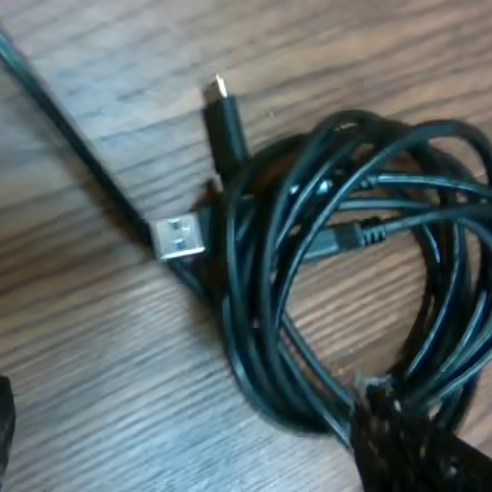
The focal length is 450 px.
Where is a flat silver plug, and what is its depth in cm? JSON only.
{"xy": [178, 235], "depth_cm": 13.2}
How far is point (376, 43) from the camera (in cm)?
16.4
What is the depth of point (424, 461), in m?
0.068
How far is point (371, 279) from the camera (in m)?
0.170
